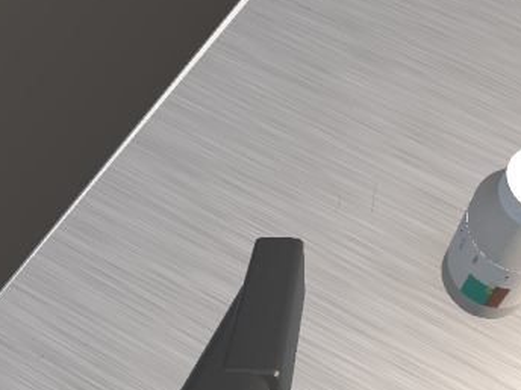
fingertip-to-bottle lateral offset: right by 2 inches
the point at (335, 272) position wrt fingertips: left by 1 inch, down by 5 inches, forward by 7 inches
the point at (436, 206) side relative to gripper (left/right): right
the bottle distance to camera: 11 inches
